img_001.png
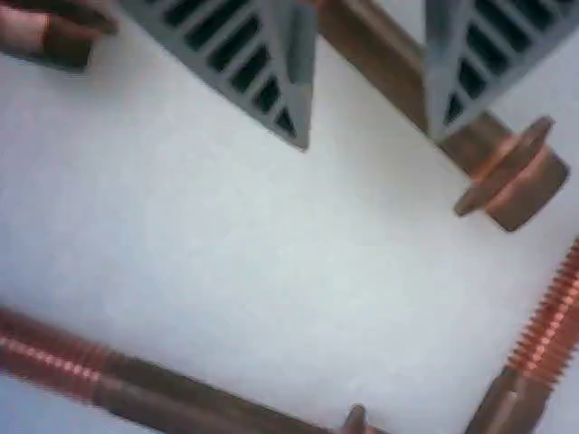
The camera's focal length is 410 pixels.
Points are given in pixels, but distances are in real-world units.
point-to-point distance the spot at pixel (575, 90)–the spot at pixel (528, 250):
0.069 meters
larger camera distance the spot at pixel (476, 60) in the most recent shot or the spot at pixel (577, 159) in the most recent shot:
the spot at pixel (577, 159) in the most recent shot
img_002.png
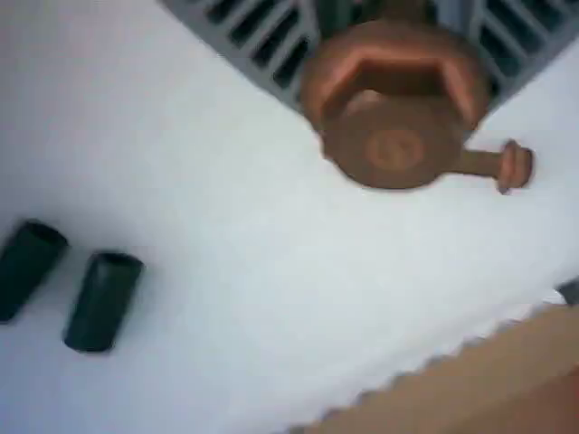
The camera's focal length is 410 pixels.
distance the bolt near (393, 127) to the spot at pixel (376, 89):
0.006 meters
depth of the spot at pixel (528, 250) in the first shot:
0.173 meters
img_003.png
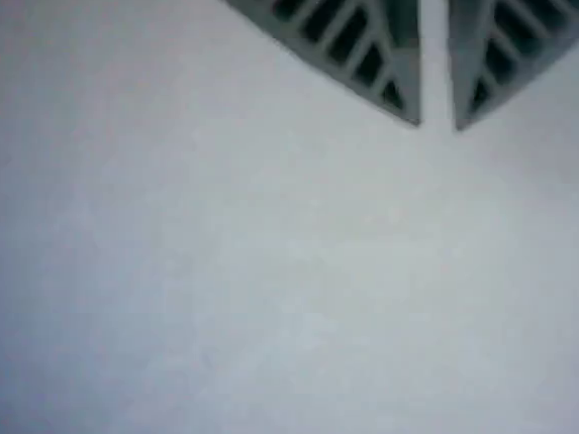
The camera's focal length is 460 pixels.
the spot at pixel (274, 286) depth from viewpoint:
0.201 meters
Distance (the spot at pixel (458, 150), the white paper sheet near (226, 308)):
0.118 meters
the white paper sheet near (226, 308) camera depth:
0.206 meters
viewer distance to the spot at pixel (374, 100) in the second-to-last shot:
0.060 meters
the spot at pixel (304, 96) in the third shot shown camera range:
0.179 meters
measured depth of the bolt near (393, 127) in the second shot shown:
0.063 meters
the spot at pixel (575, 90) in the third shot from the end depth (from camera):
0.169 meters
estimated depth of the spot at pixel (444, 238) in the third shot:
0.188 meters
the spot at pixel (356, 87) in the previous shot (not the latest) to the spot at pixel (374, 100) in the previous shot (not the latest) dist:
0.004 meters
